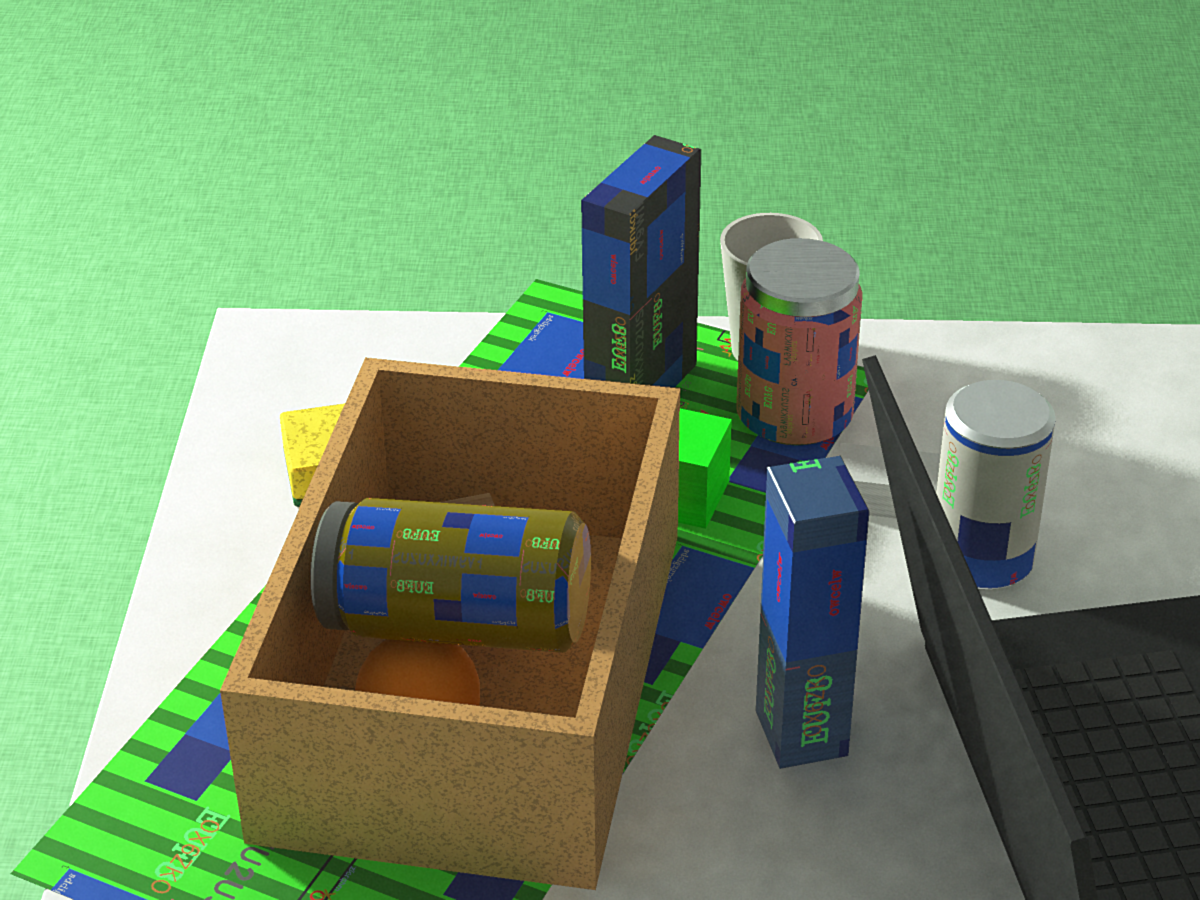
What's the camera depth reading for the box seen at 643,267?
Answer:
approximately 1.49m
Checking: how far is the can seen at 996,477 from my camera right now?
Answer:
approximately 1.37m
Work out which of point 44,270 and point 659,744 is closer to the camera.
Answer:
point 659,744
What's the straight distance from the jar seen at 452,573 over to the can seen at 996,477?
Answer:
approximately 0.35m
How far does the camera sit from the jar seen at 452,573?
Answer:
approximately 1.23m
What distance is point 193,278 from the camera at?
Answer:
approximately 2.84m
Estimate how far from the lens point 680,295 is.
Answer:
approximately 1.55m
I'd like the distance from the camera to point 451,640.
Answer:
approximately 1.26m
